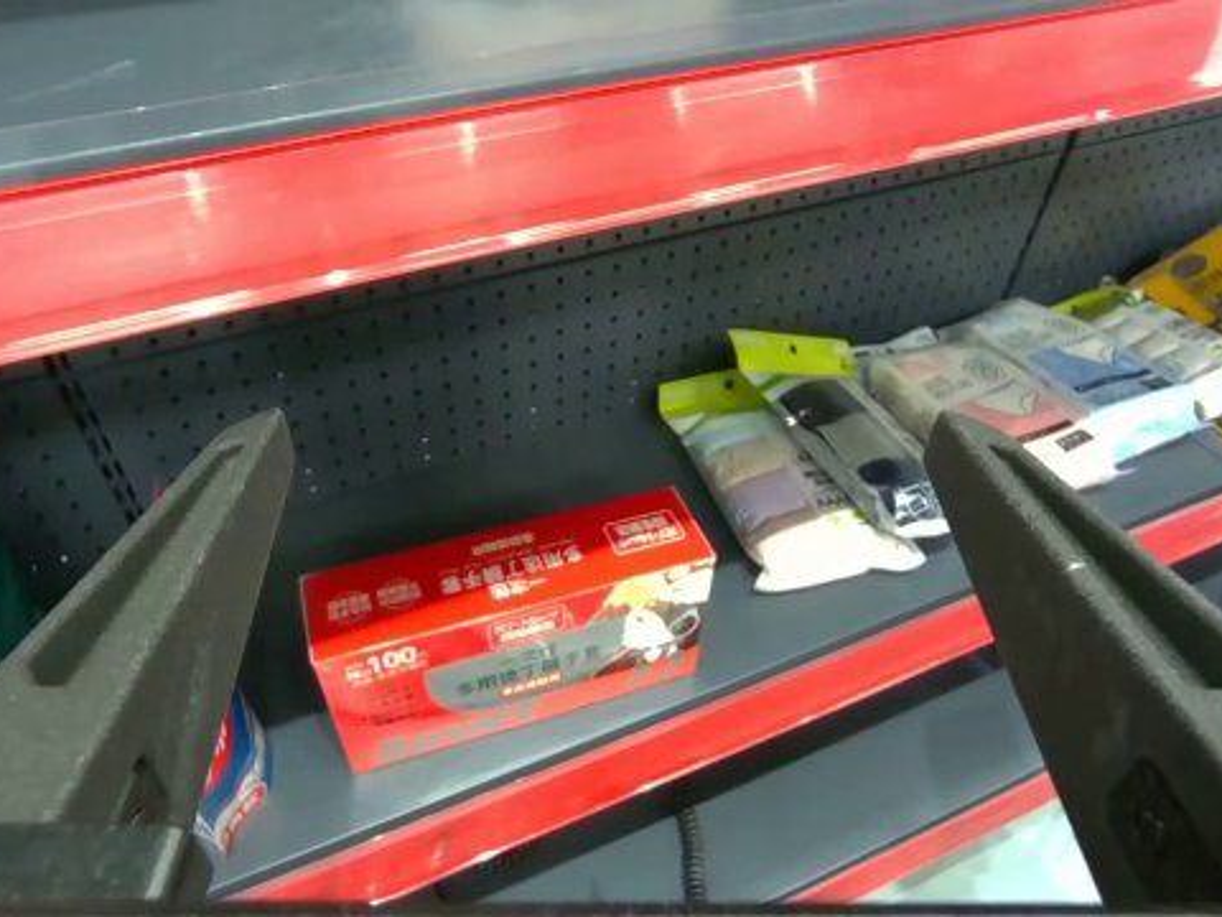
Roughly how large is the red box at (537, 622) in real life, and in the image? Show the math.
Physical span ≈ 23.6 cm
Opposite edges: (318, 677), (708, 580)
Span in the image = √((708 − 318)² + (677 − 580)²) = 402 px
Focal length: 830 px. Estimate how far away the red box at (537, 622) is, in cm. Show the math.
Distance from the camera = focal length × physical span ÷ span in the image = 830 × 23.6 ÷ 402 = 48.7 cm
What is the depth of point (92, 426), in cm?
59.3
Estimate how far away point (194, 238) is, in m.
0.217
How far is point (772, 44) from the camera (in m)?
0.254
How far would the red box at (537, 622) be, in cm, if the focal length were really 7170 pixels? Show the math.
Distance from the camera = focal length × physical span ÷ span in the image = 7170 × 23.6 ÷ 402 = 420.9 cm
